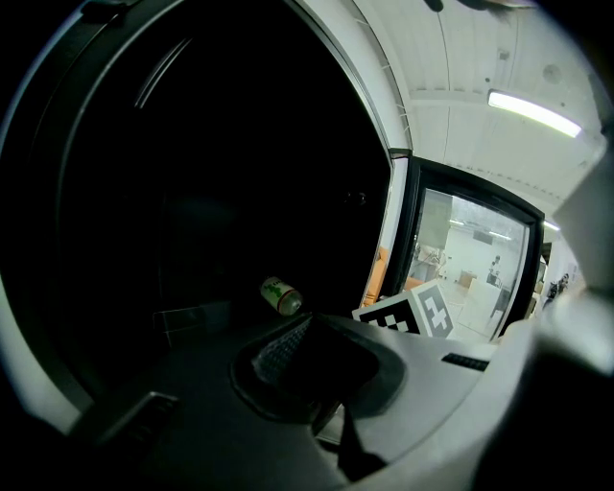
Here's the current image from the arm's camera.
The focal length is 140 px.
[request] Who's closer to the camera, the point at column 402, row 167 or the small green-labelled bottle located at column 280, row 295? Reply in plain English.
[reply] When the point at column 402, row 167 and the small green-labelled bottle located at column 280, row 295 are compared by distance to the camera, the closer is the point at column 402, row 167.
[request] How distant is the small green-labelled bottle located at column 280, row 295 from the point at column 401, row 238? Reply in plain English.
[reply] The 3D distance between the point at column 401, row 238 and the small green-labelled bottle located at column 280, row 295 comes to 27.1 centimeters.
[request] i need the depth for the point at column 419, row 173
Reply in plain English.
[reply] In this image, the depth of the point at column 419, row 173 is roughly 21.3 centimeters.
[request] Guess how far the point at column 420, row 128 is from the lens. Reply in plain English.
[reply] Along the camera's viewing axis, the point at column 420, row 128 is 161.6 centimeters out.
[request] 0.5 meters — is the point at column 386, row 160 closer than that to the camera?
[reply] Yes.
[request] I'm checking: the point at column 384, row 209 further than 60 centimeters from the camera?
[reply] No.
